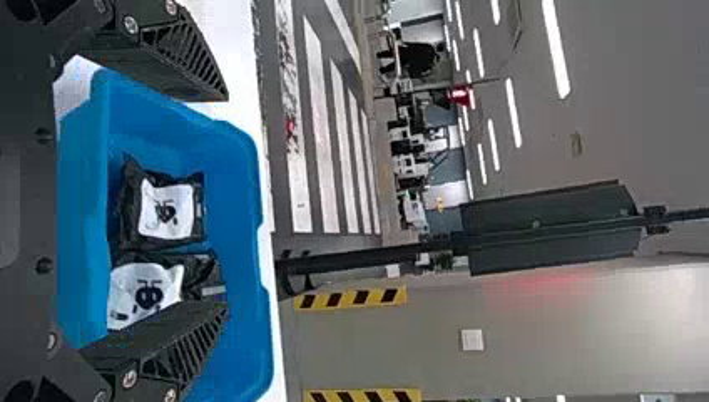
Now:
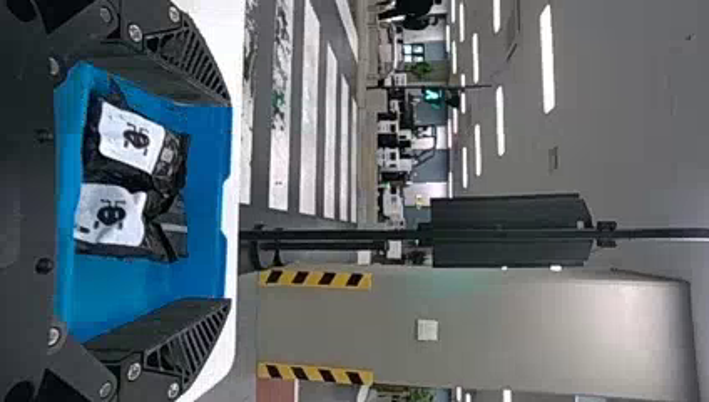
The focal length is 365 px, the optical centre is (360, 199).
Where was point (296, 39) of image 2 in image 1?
[300, 61]
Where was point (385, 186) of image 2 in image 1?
[404, 193]
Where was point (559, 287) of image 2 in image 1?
[607, 279]
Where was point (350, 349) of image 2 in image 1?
[394, 367]
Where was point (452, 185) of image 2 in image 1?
[471, 183]
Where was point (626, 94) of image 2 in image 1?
[647, 68]
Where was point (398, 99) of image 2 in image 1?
[406, 105]
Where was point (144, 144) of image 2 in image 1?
[171, 215]
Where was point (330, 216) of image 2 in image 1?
[354, 231]
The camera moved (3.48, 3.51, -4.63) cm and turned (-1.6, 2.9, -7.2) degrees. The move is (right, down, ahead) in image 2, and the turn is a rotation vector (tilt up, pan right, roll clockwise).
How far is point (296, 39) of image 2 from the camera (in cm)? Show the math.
Same point in image 1: (300, 61)
Lens distortion: small
With the camera's turn undone = (300, 61) rotated by (1.6, -2.9, 7.2) degrees = (299, 40)
Shift in x = 299 - 296 = 3 px, too small to triangulate
Depth ≈ 323.4 cm
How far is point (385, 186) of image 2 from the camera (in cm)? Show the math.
Same point in image 1: (404, 193)
Lens distortion: small
With the camera's turn undone = (404, 193) rotated by (1.6, -2.9, 7.2) degrees = (386, 187)
Shift in x = 386 - 385 = 1 px, too small to triangulate
Depth ≈ 816.2 cm
